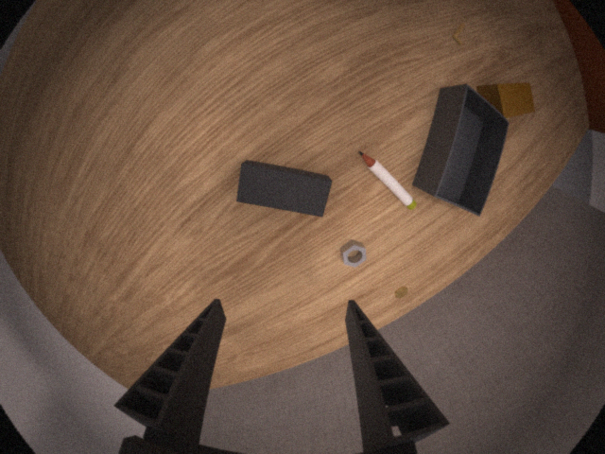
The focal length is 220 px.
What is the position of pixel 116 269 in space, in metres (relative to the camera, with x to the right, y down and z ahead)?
(-0.278, 0.063, 0.238)

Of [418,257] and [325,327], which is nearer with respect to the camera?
[418,257]

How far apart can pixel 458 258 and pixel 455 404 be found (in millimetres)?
376

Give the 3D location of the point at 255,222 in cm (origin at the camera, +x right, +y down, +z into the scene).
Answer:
(-4.9, -0.4, 22.3)

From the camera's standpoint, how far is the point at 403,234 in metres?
0.240

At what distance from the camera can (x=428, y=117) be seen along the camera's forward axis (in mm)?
184

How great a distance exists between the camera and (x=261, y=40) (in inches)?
5.79

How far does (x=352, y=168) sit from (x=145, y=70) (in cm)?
24.7

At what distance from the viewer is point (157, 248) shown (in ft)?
0.749

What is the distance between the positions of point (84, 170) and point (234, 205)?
22.6cm

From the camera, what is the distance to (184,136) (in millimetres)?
180

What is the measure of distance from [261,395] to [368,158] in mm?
837

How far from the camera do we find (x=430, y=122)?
0.186 meters

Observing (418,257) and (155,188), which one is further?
(418,257)

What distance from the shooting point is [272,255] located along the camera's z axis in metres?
0.241

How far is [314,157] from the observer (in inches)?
7.83

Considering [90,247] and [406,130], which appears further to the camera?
[90,247]
